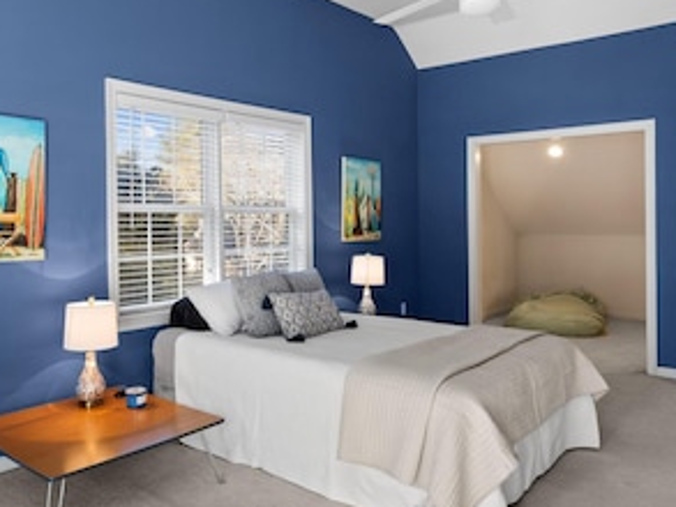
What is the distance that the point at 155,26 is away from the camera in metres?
3.79

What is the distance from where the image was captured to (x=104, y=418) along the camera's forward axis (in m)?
2.94

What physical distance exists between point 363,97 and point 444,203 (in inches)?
56.8

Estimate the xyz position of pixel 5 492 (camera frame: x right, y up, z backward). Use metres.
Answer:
(-1.65, -1.16, -2.95)

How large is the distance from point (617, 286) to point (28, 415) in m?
6.85

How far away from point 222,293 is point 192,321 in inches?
10.1

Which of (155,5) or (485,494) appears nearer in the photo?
(485,494)

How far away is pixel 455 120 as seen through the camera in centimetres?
634

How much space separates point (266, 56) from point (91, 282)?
2.24 metres

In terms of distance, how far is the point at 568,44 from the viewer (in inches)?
224

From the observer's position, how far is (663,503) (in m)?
3.12

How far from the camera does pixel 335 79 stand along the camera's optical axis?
5.37m

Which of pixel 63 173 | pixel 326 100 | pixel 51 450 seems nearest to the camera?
pixel 51 450

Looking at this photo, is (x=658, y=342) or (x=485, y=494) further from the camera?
(x=658, y=342)

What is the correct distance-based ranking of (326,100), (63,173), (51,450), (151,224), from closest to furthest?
(51,450), (63,173), (151,224), (326,100)

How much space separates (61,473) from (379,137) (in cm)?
438

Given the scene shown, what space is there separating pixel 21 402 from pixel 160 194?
1503mm

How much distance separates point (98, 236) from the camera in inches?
139

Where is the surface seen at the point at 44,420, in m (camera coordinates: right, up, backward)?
(-1.42, -0.79, -2.88)

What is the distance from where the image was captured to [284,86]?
4834mm

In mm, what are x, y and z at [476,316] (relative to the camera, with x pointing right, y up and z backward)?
(1303, -594, -6365)

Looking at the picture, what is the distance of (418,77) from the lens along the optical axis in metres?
6.52

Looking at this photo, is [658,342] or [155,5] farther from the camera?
[658,342]
